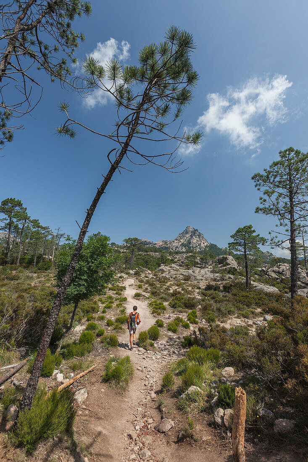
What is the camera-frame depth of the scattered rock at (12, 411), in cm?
307.8
